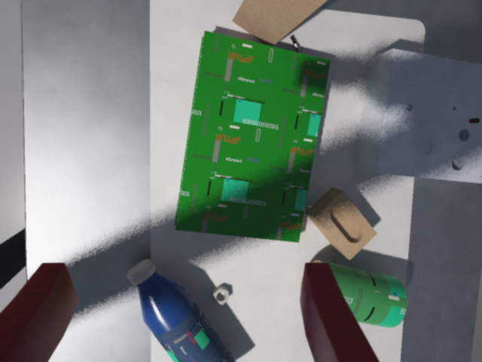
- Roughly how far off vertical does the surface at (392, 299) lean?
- 66°
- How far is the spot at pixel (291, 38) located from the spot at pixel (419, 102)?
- 18 cm
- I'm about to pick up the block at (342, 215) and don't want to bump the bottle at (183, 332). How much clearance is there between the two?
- 18 cm
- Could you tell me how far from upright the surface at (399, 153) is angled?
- 90°
